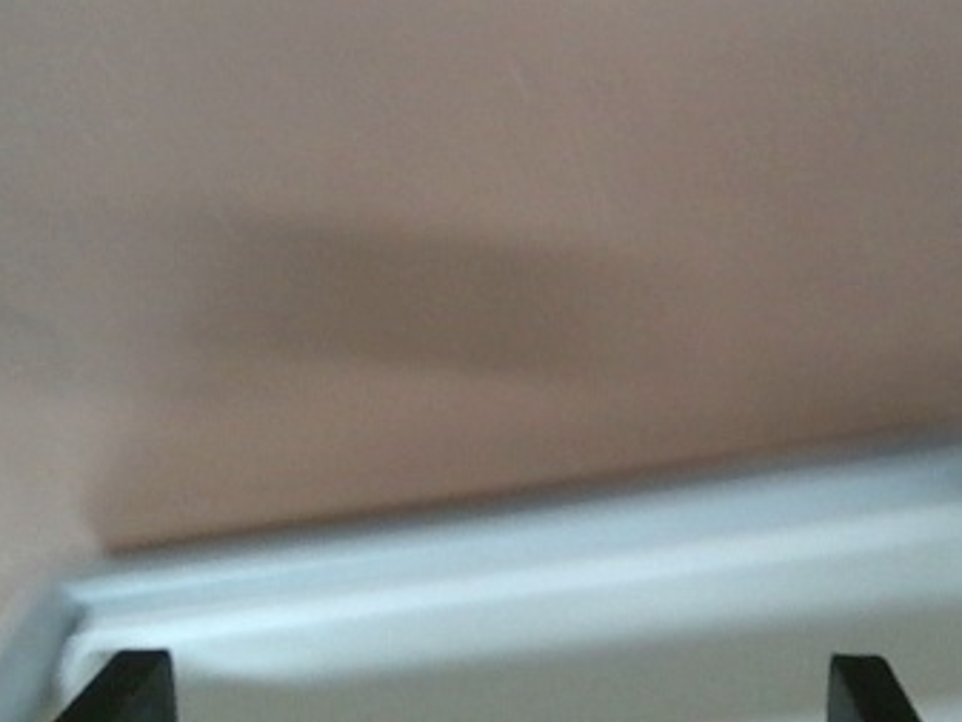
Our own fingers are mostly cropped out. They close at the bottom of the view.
**tcp to the pale rimmed drawer tray near column 563, row 557 along the approach axis, how far
I need it in cm.**
12.5 centimetres

**Find the left/right offset of the pale rimmed drawer tray near column 563, row 557 relative to the tips of the gripper. I need it in cm.**
0.8 centimetres right

